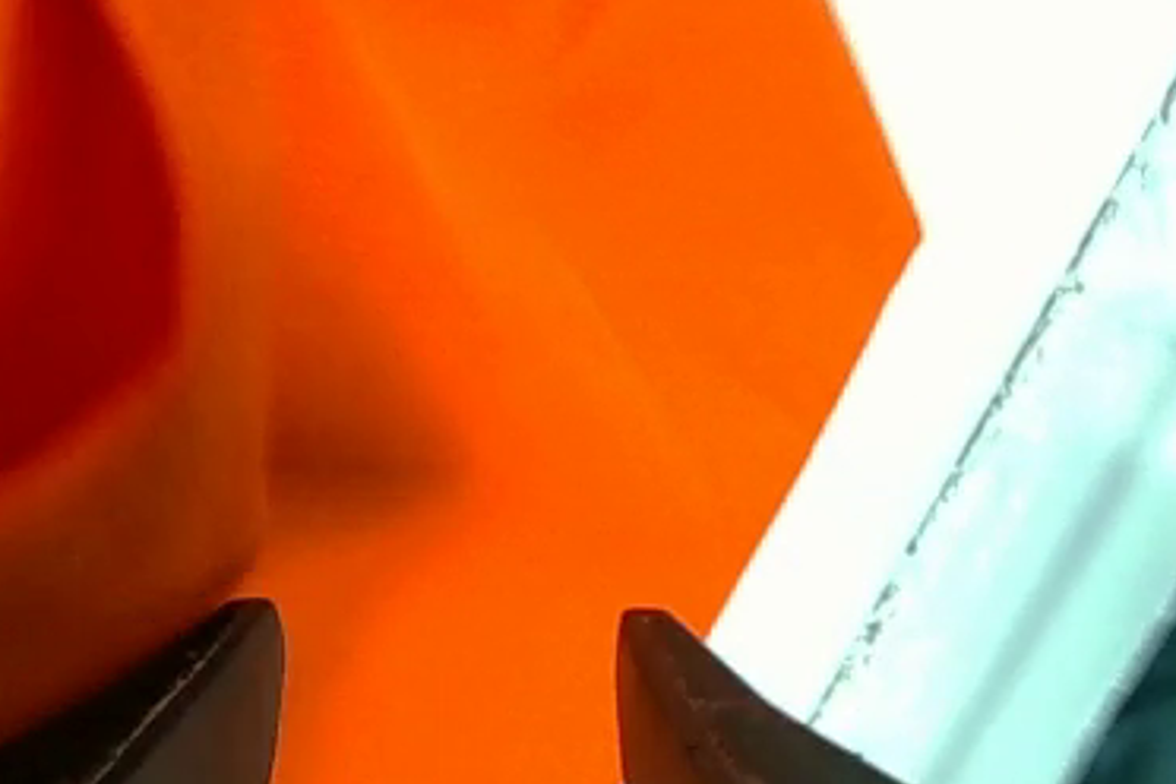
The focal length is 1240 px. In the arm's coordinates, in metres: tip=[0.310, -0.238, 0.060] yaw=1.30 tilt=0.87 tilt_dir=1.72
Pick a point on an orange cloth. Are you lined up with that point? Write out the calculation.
Orange cloth: pixel (105, 169)
Where the gripper would land, going straight down: (363, 578)
Offset right in the image ≈ -0.029 m
Offset up in the image ≈ 0.061 m
Image right, in the arm's axes = (cos(yaw), sin(yaw)) = (cos(1.30), sin(1.30)) = (0.267, 0.964)
Image up, in the arm's axes = (-sin(yaw), cos(yaw)) = (-0.964, 0.267)
Move = offset right × image right + offset up × image up = -0.029 × (0.267, 0.964) + 0.061 × (-0.964, 0.267) = (-0.067, -0.012) m
Goal = tip + move = (0.310, -0.238) + (-0.067, -0.012) = (0.243, -0.250) m
Distance to move = √((-0.067)² + (-0.012)²) = 0.068 m
Lined up (within 0.02 m)? 0.068 ≥ 0.02, so no
